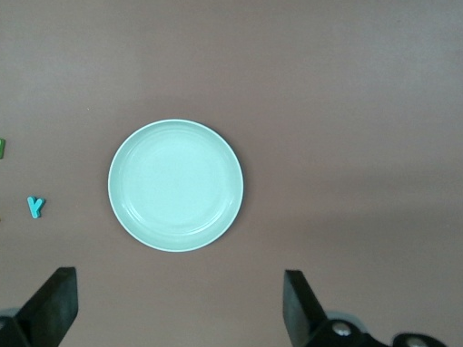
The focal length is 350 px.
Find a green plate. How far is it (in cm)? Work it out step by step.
Position in the image: (175, 186)
Edge pixels: (108, 186), (243, 186)
Size in the image = 243 - 108 = 135 px
Physical size ≈ 20.0 cm
Depth = focal length * physical size / size in the image = 350 * 20.0 / 135 = 51.9 cm
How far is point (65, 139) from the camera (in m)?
0.54
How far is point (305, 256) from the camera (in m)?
0.55
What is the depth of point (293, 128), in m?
0.52
